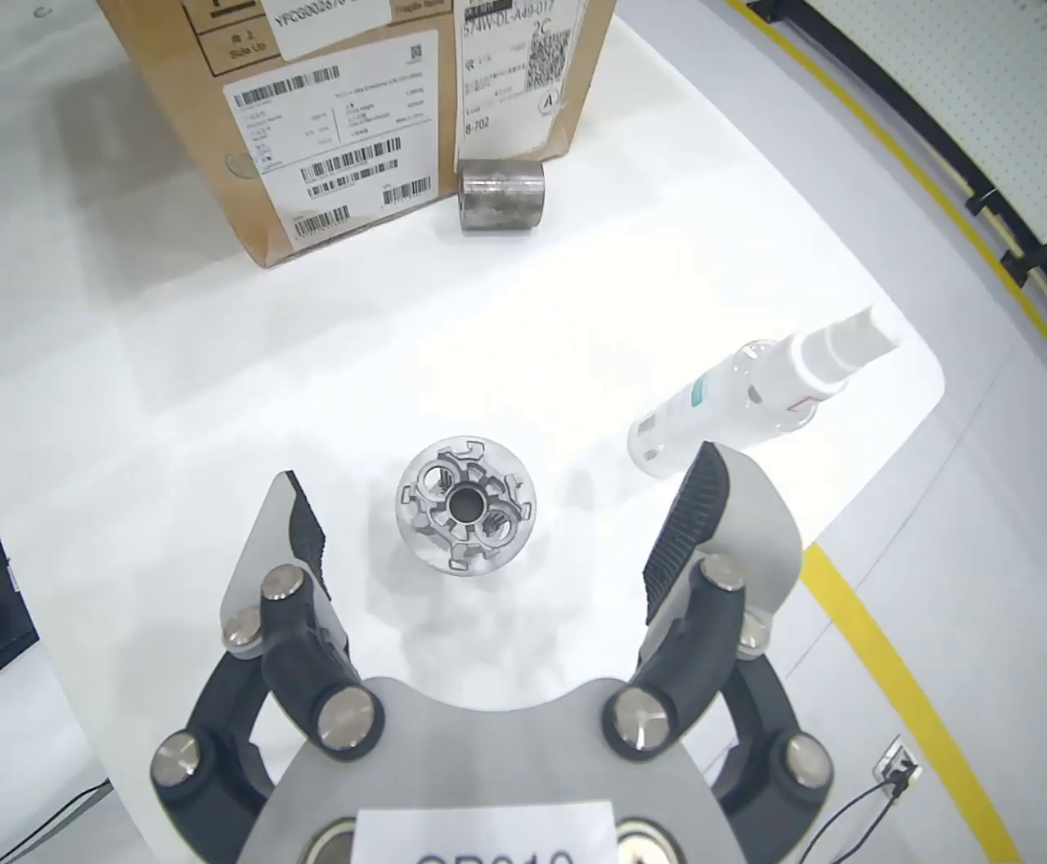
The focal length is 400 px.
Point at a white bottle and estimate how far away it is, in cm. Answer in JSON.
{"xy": [734, 400], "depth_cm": 15.4}
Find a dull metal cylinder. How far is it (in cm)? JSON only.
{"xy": [501, 197], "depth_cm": 23.5}
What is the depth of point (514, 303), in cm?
24.9
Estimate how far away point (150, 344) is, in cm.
21.4
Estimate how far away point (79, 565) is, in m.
0.184
